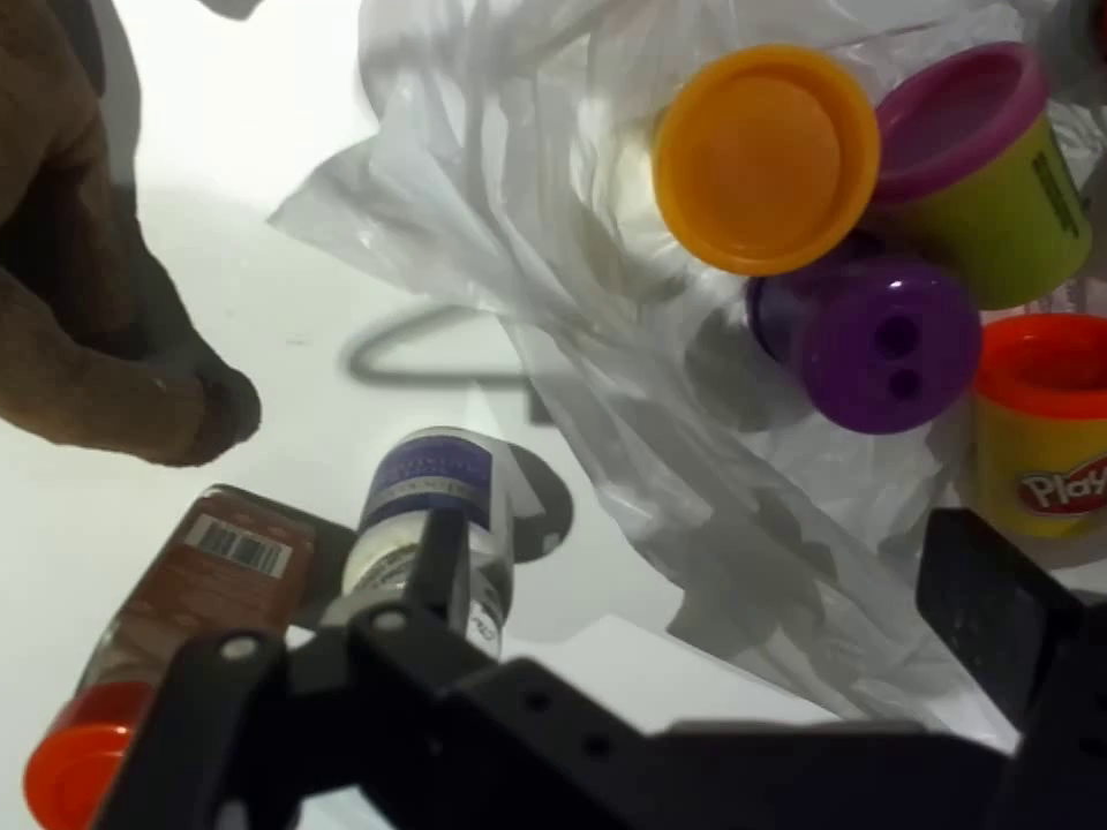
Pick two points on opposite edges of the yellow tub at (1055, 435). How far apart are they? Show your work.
Real size ~ 6.7 cm
Edges: (1073, 315), (1073, 537)
Apparent size = 537 - 315 = 222 px
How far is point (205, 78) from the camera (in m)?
0.233
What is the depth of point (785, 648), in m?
0.227
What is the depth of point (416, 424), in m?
0.278
